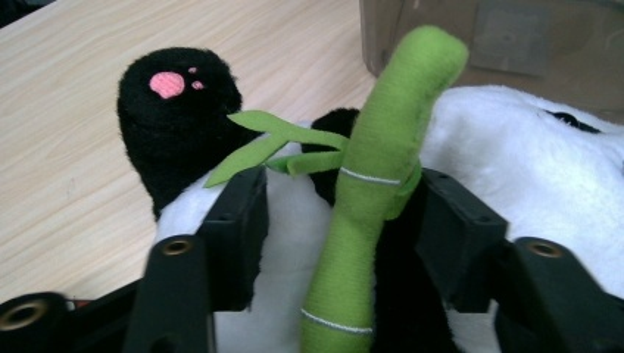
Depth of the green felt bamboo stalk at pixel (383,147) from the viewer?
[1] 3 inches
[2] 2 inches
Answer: 1
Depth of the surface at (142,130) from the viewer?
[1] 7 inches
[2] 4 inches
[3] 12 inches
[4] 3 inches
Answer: 2
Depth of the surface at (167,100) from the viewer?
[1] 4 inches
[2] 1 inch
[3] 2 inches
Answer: 1
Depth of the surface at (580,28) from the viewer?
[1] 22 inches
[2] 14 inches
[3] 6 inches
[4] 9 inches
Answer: 3
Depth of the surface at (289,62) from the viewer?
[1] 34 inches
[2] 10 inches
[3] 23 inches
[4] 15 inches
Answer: 2
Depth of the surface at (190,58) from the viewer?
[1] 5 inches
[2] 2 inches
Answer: 1
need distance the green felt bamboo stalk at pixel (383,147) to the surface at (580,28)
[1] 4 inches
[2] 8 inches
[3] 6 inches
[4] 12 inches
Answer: 3
